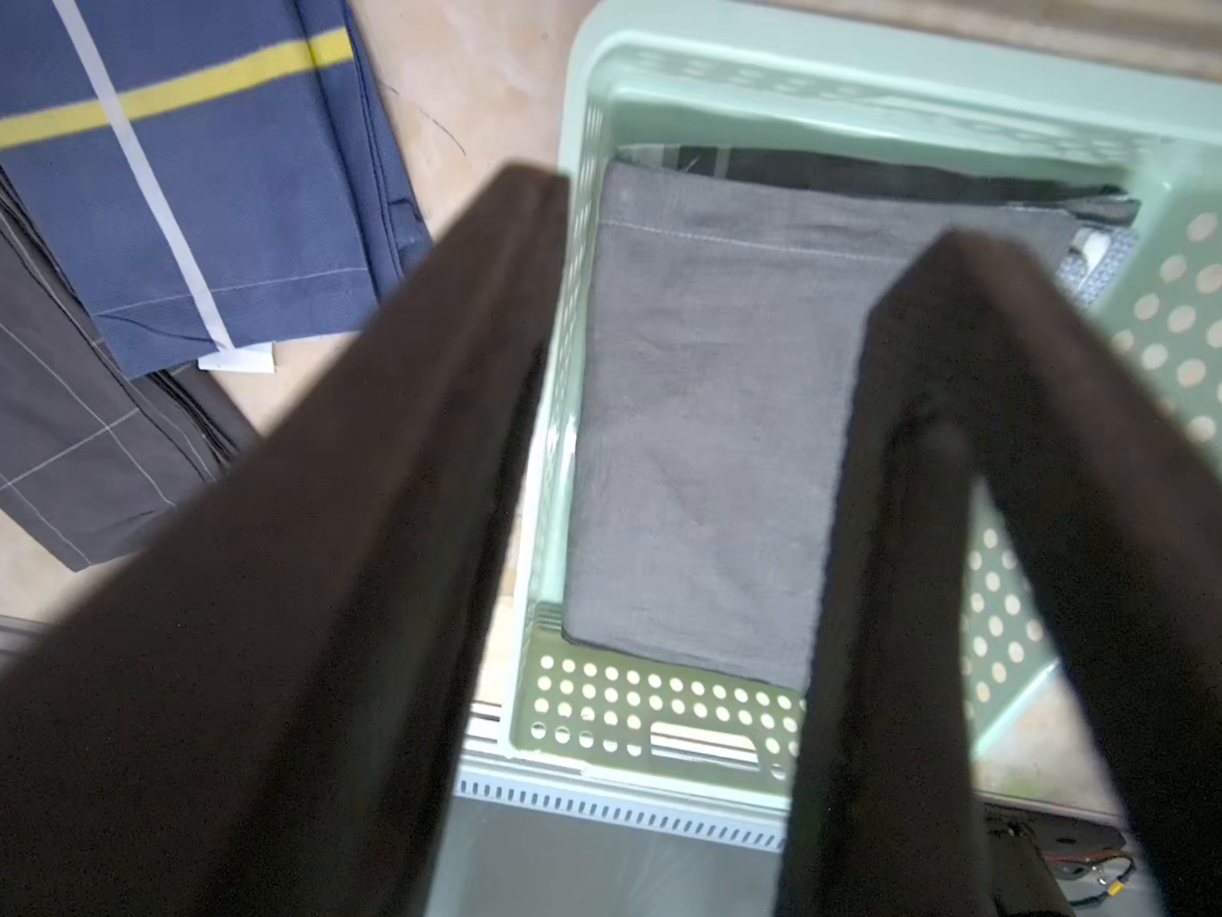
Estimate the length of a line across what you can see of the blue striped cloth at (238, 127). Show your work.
True size ≈ 17.4 cm
Edge pixels: (24, 202), (374, 80)
Size in the image = √((374 - 24)² + (202 - 80)²) = 371 px
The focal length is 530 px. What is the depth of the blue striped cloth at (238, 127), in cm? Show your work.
Depth = focal length · true size / size in the image = 530 · 17.4 / 371 = 24.9 cm
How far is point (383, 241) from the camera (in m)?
0.252
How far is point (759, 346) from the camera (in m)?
0.240
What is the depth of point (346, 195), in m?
0.240
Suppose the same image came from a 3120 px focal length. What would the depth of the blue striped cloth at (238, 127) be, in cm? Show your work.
Depth = focal length · true size / size in the image = 3120 · 17.4 / 371 = 146.3 cm
